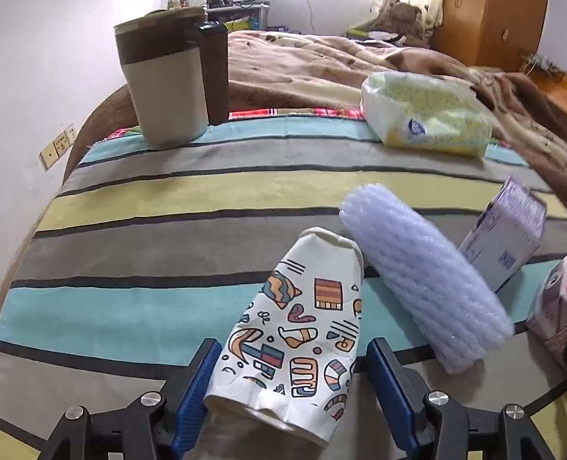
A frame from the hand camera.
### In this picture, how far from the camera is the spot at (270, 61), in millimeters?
It's roughly 642 mm from the lens.

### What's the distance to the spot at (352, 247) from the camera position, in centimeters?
Approximately 12.4 cm.

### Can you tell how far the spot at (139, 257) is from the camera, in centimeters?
It's 15.3 cm away.

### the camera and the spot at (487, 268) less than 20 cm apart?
Yes.

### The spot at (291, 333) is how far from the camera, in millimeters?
97 mm, roughly.

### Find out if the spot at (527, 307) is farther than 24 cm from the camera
No.

